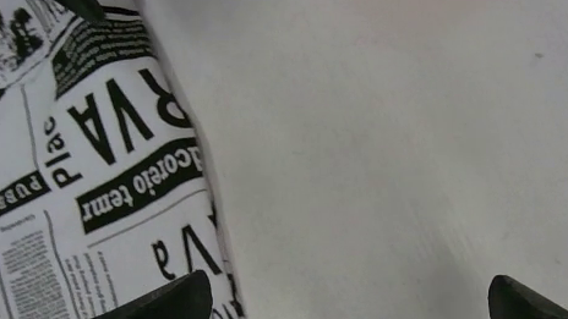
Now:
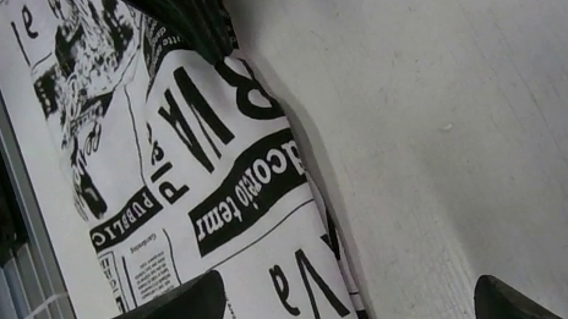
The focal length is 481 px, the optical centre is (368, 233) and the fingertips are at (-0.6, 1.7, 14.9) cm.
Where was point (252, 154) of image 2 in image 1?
[164, 150]
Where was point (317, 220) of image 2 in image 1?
[207, 204]
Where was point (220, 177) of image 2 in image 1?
[121, 169]
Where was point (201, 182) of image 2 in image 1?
[96, 172]
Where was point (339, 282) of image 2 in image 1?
[217, 251]
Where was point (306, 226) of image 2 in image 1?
[197, 208]
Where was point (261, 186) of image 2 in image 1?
[167, 175]
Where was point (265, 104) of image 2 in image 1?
[179, 115]
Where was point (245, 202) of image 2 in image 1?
[141, 189]
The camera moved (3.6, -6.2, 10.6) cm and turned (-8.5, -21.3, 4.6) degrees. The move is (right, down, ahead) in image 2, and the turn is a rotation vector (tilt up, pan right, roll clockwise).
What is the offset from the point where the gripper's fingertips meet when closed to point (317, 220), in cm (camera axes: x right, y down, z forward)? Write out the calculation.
In image 1: (207, 204)
Lens distortion: small
Corrected for the turn = (207, 204) rotated by (8.5, 21.3, -4.6) degrees = (386, 140)
Disparity in y = 140 - 220 = -80 px
Pixels from centre = 140 - 233 = -93 px
Depth = (focal length × move down - pixels from centre × move ahead) / disparity = (481 × (-6.2) - (-93) × 10.6) / (-80) = (-2982.2 - (-985.8)) / (-80) = -1996.4 / (-80) = 25.0 cm
Right of the camera = (x - centre x) × depth / focal length = (317 - 368) × 25.0 / 481 = -2.7 cm
Down from the camera = (y - centre y) × depth / focal length = (220 - 233) × 25.0 / 481 = -0.7 cm
From the fingertips = (right, down, depth) - fingertips = (-2.7, -0.7, 25.0) - (-0.6, 1.7, 14.9) = (-2.1, -2.4, 10.1) cm
Between the fingers? no
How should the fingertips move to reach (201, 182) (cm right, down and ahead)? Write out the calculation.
In image 1: (96, 172)
Lens distortion: small
Corrected for the turn = (96, 172) rotated by (8.5, 21.3, -4.6) degrees = (289, 123)
Disparity in x = 289 - 201 = 88 px
Pixels from centre = 289 - 368 = -79 px
Depth = (focal length × move right - pixels from centre × move ahead) / disparity = (481 × 3.6 - (-79) × 10.6) / 88 = (1731.6 - (-837.4)) / 88 = 2569 / 88 = 29.2 cm
Right of the camera = (x - centre x) × depth / focal length = (201 - 368) × 29.2 / 481 = -10.1 cm
Down from the camera = (y - centre y) × depth / focal length = (182 - 233) × 29.2 / 481 = -3.1 cm
From the fingertips = (right, down, depth) - fingertips = (-10.1, -3.1, 29.2) - (-0.6, 1.7, 14.9) = (-9.5, -4.8, 14.3) cm
Between the fingers? no
